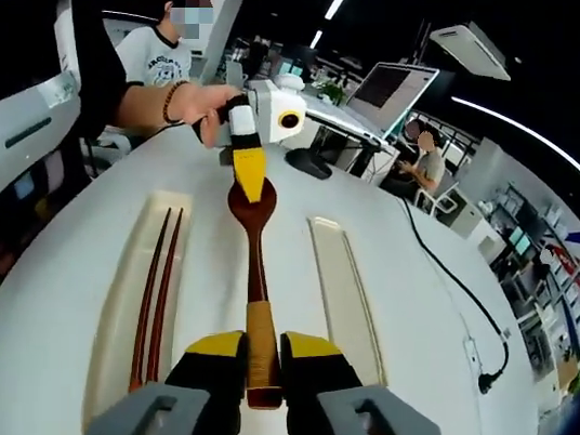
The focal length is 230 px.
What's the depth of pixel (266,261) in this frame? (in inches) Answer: 9
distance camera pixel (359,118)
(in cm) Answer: 60
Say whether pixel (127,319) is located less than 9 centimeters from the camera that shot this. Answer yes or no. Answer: no
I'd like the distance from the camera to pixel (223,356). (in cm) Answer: 7
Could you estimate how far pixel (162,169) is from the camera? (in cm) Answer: 28
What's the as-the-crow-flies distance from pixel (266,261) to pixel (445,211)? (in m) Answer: 3.36
